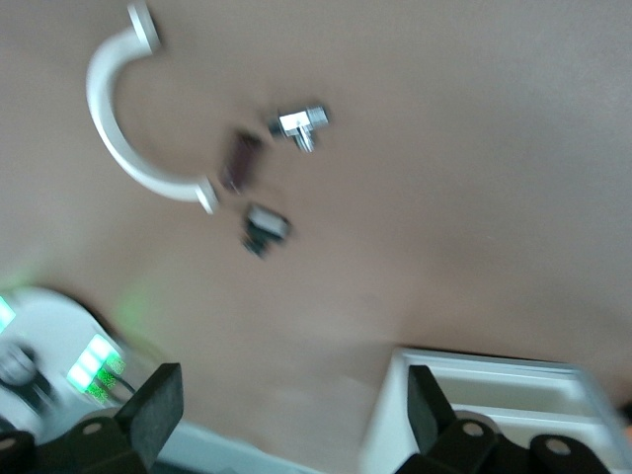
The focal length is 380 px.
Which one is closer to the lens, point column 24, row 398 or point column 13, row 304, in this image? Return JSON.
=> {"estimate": "point column 24, row 398"}
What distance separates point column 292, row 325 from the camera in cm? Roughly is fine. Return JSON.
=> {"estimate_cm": 58}
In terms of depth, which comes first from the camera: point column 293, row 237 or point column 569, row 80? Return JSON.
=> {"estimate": "point column 569, row 80"}
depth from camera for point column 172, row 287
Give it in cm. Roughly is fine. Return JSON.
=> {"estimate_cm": 55}
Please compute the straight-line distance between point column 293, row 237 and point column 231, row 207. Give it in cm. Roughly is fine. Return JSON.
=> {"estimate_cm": 8}
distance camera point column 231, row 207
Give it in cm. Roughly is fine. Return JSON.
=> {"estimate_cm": 46}
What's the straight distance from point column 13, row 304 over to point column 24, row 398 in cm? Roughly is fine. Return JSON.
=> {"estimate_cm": 16}
